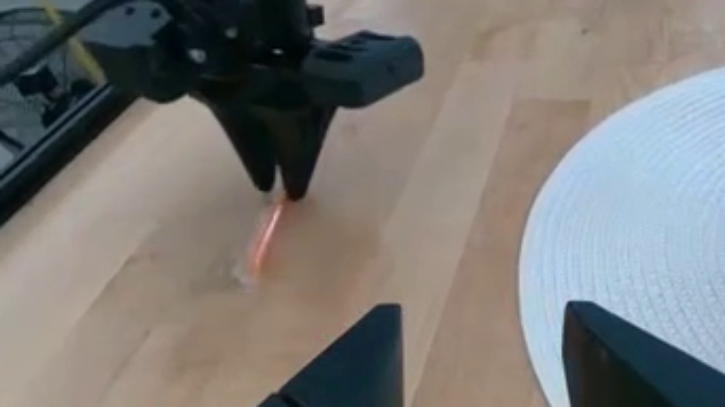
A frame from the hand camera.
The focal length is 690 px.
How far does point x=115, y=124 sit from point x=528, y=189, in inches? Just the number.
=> 13.0
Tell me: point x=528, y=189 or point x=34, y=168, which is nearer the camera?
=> point x=528, y=189
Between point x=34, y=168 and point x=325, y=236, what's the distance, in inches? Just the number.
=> 9.3
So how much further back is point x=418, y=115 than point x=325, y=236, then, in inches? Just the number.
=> 3.0
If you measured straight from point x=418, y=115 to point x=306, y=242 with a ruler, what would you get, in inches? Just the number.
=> 5.1
